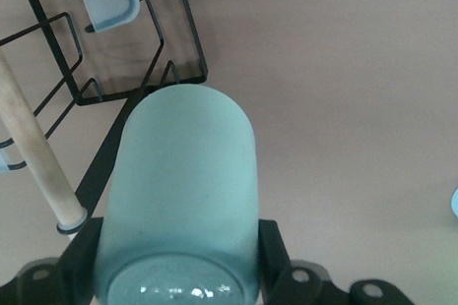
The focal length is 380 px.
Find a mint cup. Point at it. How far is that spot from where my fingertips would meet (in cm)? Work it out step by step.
Where the fingertips would meet: pixel (184, 237), depth ~ 16.4 cm
Mint cup: pixel (177, 270), depth ~ 12.2 cm
Forward = object depth - fingertip depth = 12.2 - 16.4 = -4.2 cm
Right of the fingertips ~ 0.1 cm
Down from the fingertips ~ -0.5 cm
Total distance = sqrt(forward**2 + right**2 + down**2) = sqrt((-4.2)**2 + 0.1**2 + (-0.5)**2) = 4.2 cm
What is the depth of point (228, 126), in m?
0.172
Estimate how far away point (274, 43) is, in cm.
33.4
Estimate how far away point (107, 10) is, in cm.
17.5
